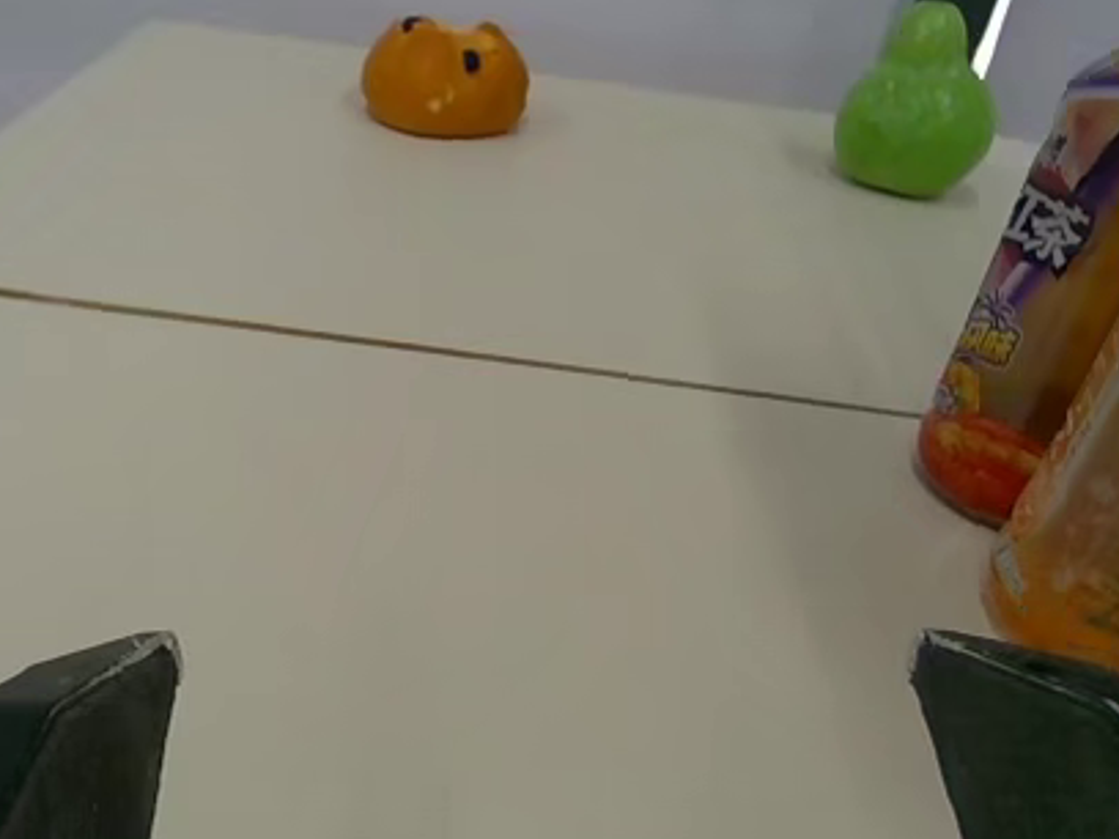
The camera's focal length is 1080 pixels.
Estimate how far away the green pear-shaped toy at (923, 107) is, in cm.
53.2
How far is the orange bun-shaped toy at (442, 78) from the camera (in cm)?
53.0
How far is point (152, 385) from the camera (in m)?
0.319
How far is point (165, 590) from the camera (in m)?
0.245
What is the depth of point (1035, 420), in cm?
28.2
